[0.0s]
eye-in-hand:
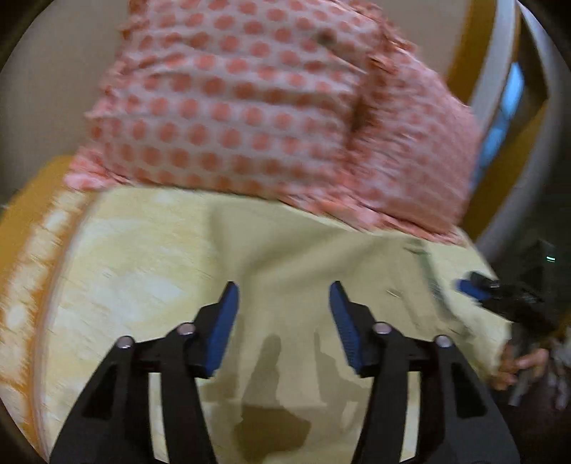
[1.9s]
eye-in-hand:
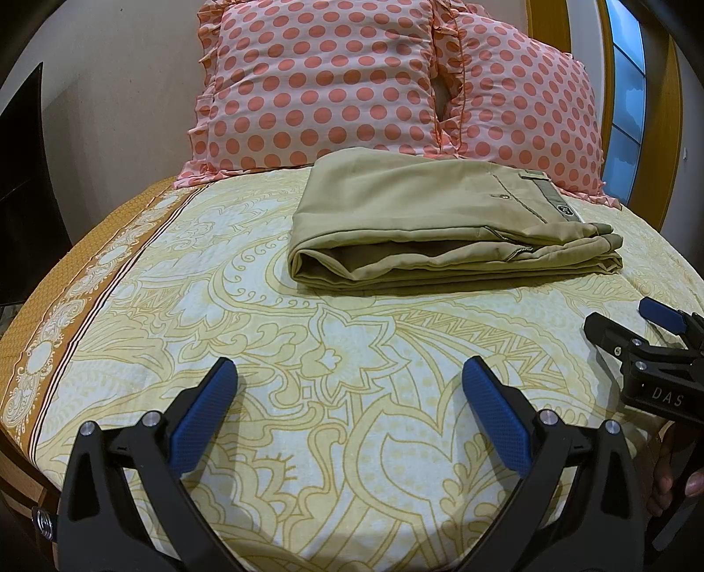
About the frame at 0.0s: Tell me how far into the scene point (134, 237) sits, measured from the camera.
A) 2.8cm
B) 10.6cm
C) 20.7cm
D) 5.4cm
C

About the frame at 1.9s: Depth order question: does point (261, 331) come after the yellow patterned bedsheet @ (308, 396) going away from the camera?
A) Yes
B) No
A

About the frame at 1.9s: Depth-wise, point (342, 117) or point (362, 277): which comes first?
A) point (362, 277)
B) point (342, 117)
A

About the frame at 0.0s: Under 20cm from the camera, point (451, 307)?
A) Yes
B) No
B

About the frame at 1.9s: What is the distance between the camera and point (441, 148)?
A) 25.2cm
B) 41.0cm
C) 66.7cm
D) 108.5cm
B

